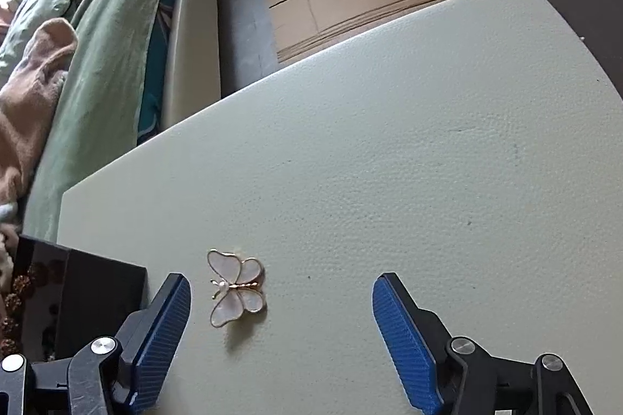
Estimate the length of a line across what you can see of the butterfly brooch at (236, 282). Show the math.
Real size: about 3.4 cm
Edge pixels: (235, 254), (238, 318)
Size in pixels = sqrt((238 - 235)^2 + (318 - 254)^2) = 64 px
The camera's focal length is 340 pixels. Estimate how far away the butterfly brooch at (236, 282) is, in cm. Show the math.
Depth = focal length * real size / size in pixels = 340 * 3.4 / 64 = 18.1 cm
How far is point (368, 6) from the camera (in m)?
0.76
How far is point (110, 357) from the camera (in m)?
0.07
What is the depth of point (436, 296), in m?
0.12
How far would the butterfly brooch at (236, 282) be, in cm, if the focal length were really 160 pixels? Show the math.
Depth = focal length * real size / size in pixels = 160 * 3.4 / 64 = 8.5 cm
